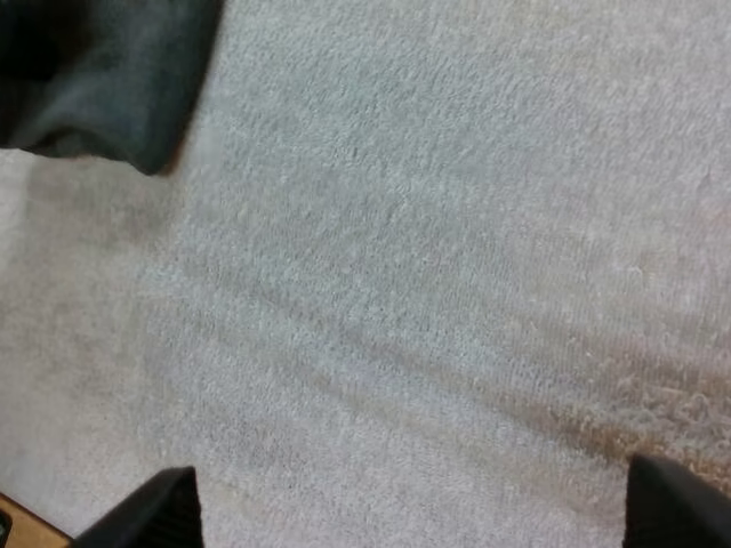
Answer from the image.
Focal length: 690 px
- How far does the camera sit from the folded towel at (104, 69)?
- 431mm
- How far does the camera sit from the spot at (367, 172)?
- 379mm
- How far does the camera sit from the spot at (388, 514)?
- 355mm
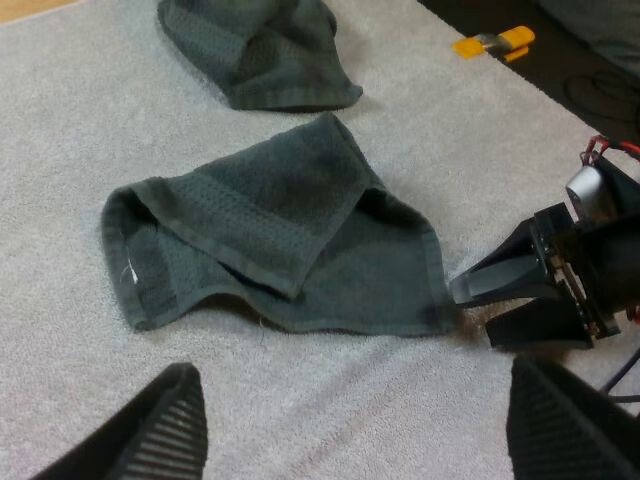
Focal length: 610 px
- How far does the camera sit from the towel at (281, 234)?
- 481mm
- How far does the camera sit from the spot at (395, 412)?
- 434mm
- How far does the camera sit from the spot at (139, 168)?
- 520mm
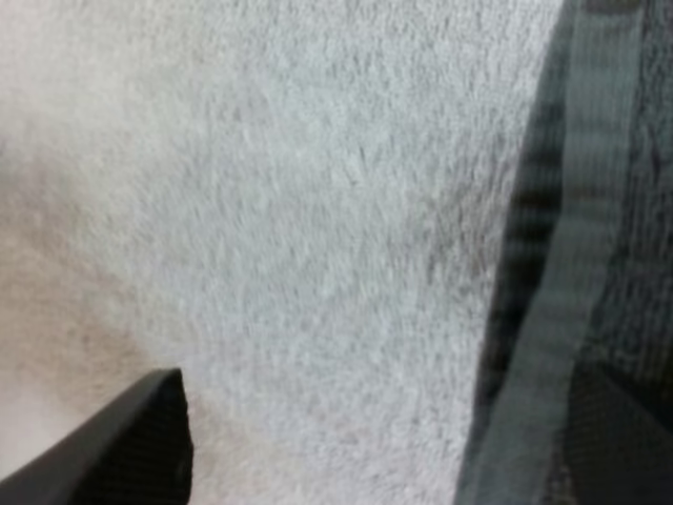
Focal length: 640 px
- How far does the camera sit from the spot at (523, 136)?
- 164mm
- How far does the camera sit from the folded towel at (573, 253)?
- 146mm
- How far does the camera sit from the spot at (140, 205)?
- 268mm
